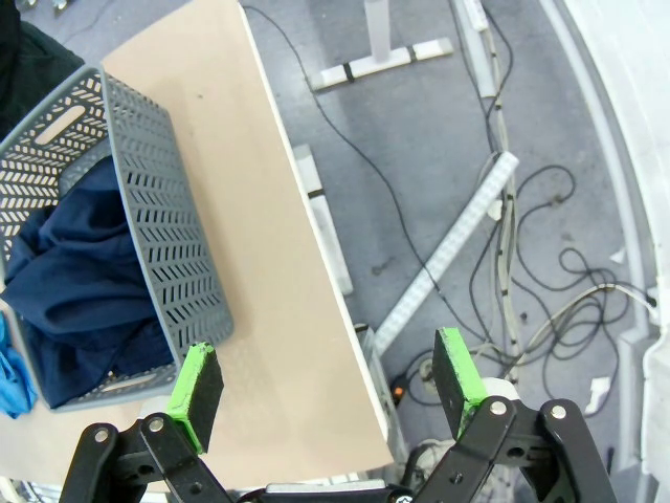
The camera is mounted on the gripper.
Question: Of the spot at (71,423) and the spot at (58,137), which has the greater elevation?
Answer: spot at (58,137)

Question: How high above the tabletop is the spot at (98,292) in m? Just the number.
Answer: 0.116

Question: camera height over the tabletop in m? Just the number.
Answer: 0.364

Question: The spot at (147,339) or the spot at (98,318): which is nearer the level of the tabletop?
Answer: spot at (147,339)

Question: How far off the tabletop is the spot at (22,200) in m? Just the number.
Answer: 0.073

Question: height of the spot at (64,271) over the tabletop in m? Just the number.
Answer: 0.122

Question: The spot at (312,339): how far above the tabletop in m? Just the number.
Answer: 0.000

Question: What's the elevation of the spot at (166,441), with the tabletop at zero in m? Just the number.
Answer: 0.295

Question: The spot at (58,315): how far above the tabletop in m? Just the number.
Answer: 0.144

